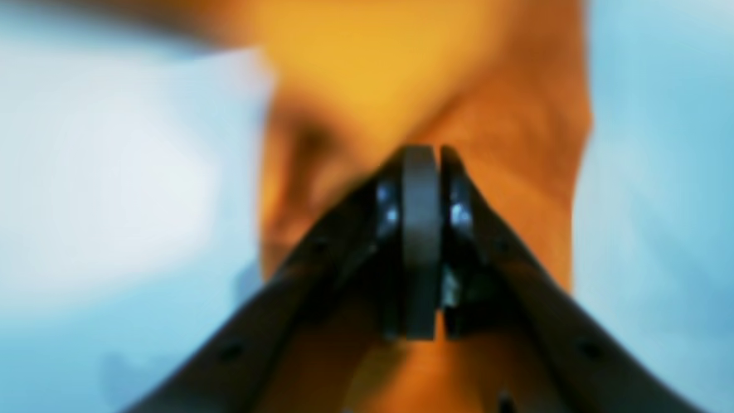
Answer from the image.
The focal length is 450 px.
Looking through the camera, point [658, 223] is about 14cm away.
Relative to the camera, point [605, 69] sits at a depth of 13cm.
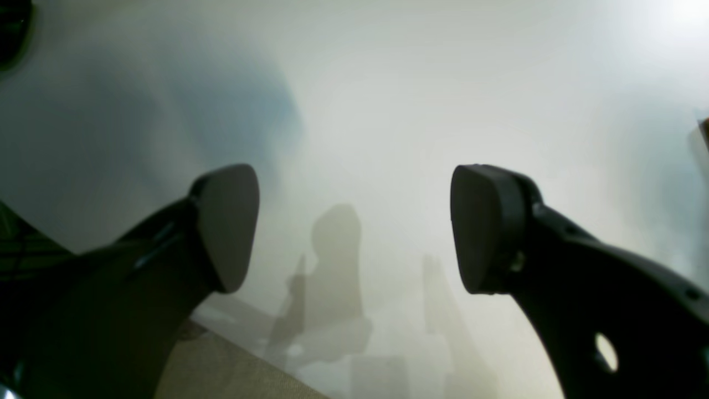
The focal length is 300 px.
Looking through the camera, point [527, 93] is about 22cm away.
Relative to the camera, point [650, 203] sits at a depth of 21cm.
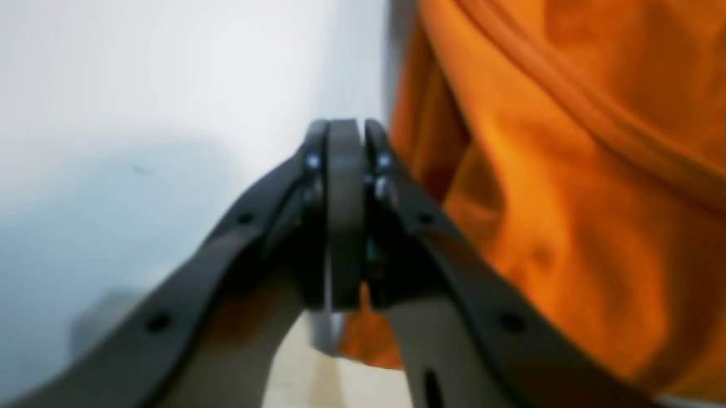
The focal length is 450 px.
Looking through the camera, point [440, 375] is about 8cm away.
Relative to the camera, point [652, 368] sits at a depth of 17cm.
